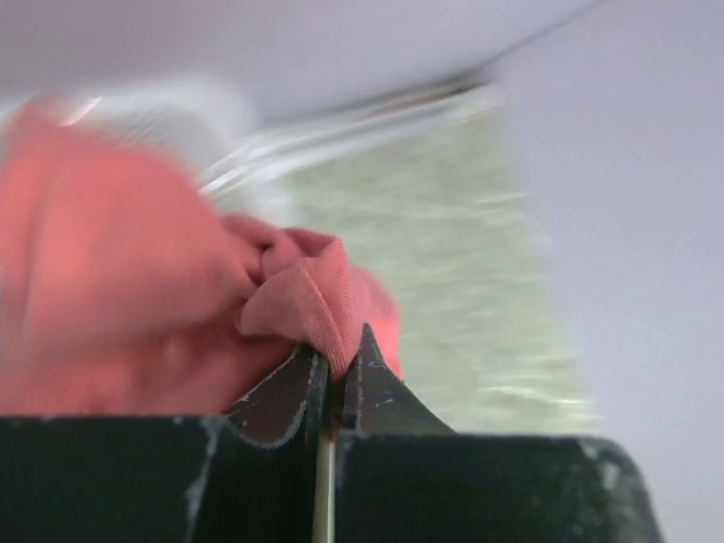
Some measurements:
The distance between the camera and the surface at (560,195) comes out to 24.1 in.
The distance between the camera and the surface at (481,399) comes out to 24.4 in.
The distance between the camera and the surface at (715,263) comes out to 19.7 in.
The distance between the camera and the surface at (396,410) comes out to 3.2 in.
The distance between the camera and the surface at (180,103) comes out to 13.2 in.
